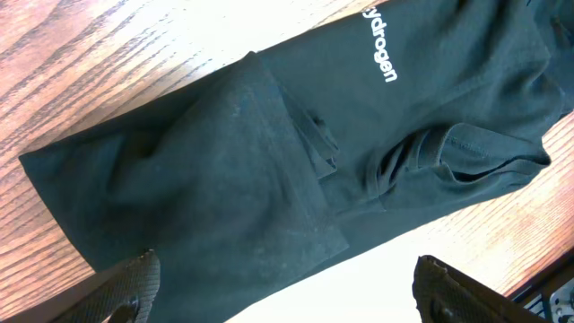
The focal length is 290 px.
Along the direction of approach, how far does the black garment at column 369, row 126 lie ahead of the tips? The black garment at column 369, row 126: 159 mm.
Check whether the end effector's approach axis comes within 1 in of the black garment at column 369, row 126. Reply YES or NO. NO
